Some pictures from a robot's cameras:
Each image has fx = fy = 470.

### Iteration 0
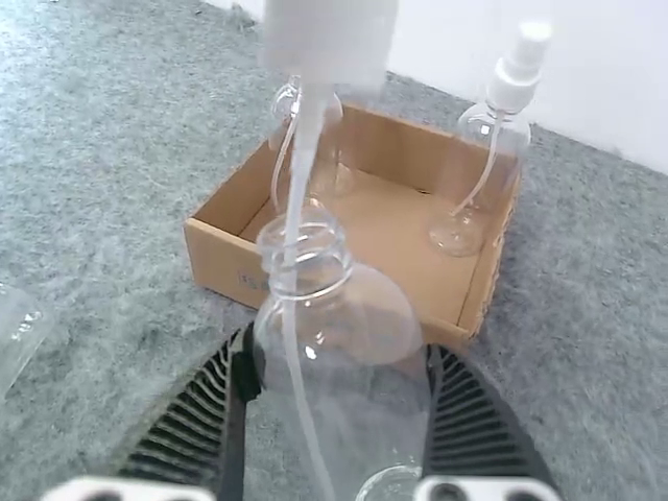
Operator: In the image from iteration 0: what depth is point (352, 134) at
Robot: Approx. 13.5 in
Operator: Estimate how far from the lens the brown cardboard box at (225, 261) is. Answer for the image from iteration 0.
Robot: Approx. 9.8 in

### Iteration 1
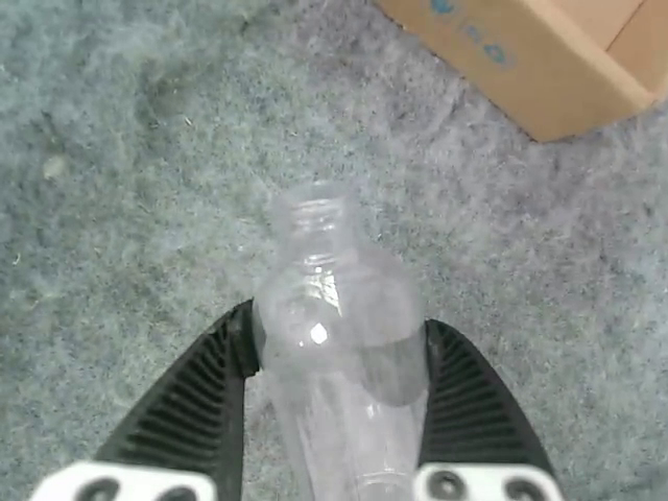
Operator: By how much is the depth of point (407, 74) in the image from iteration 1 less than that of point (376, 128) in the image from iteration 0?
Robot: 6.1 in
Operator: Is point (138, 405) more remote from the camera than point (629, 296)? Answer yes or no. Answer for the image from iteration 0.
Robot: No

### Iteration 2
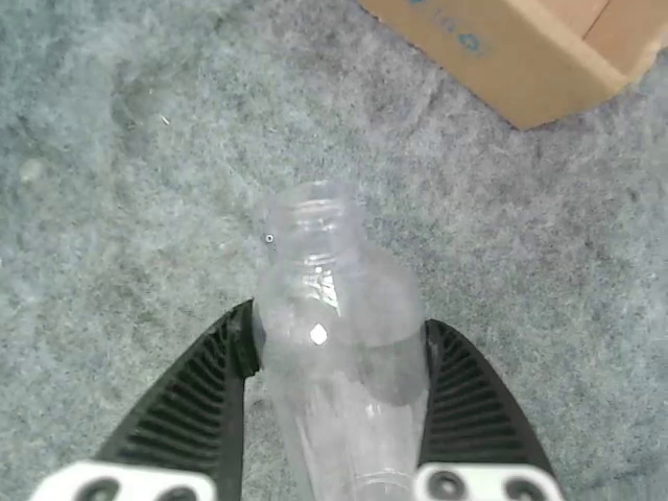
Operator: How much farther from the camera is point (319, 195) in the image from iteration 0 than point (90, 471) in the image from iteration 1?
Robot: 10.3 in
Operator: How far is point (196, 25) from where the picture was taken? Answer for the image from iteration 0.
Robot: Approx. 19.9 in
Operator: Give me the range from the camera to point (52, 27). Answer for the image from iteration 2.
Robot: Approx. 6.4 in
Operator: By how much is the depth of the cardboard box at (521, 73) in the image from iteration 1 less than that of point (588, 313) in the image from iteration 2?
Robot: 1.6 in
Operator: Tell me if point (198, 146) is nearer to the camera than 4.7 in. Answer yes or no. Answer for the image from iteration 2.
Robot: No
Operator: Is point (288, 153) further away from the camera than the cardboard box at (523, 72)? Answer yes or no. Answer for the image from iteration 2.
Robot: Yes
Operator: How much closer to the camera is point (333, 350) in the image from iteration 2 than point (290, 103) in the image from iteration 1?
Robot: 1.8 in
